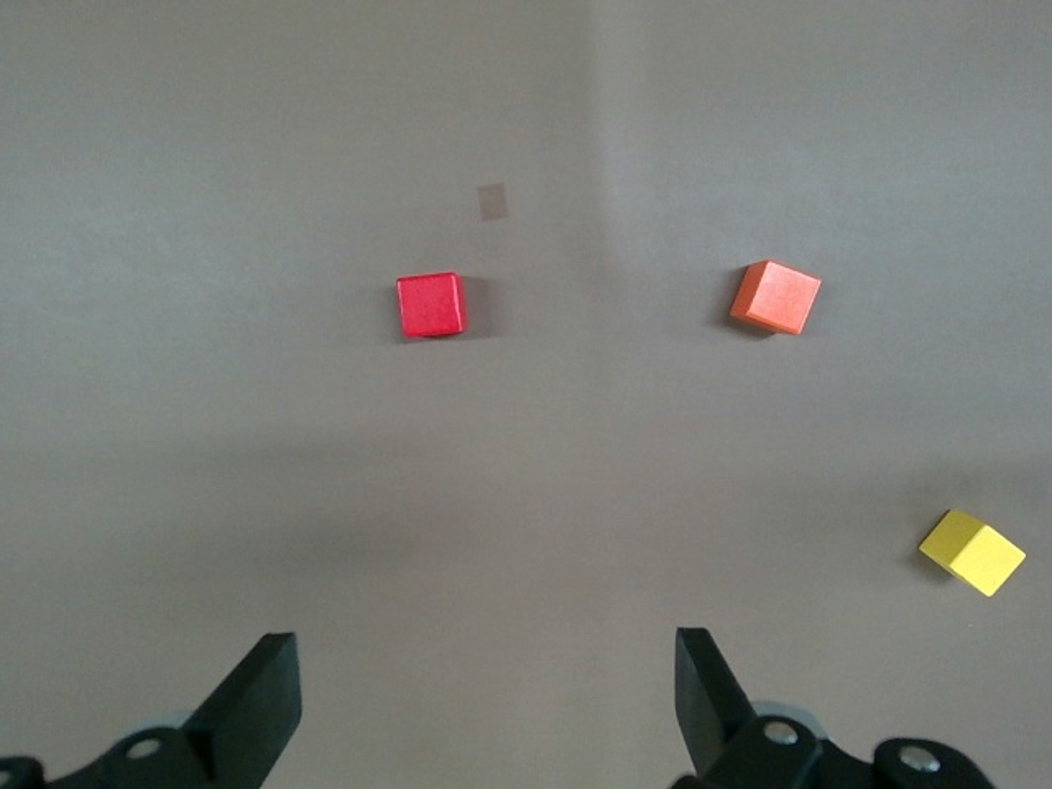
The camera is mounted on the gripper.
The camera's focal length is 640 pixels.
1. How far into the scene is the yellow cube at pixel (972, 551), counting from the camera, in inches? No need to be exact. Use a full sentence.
The yellow cube at pixel (972, 551) has a depth from the camera of 22 in.
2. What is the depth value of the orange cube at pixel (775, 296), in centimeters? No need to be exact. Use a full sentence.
The orange cube at pixel (775, 296) sits 53 cm from the camera.
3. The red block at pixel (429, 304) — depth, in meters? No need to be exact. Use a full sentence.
Relative to the camera, the red block at pixel (429, 304) sits at a depth of 0.53 m.
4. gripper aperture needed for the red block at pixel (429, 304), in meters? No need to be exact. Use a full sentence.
The true width of the red block at pixel (429, 304) is 0.06 m.
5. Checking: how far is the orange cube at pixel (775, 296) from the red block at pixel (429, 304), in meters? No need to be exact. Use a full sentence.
Measured point to point, the orange cube at pixel (775, 296) and the red block at pixel (429, 304) are 0.29 m apart.
